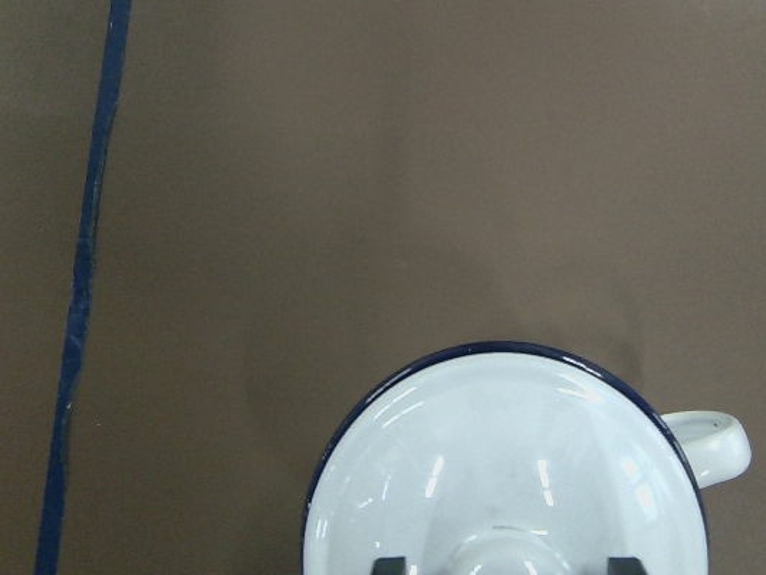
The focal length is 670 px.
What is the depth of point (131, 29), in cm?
30.4
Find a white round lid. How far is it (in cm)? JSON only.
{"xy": [503, 459], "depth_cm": 18.9}
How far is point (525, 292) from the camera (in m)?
0.287
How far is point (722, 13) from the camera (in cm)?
29.6
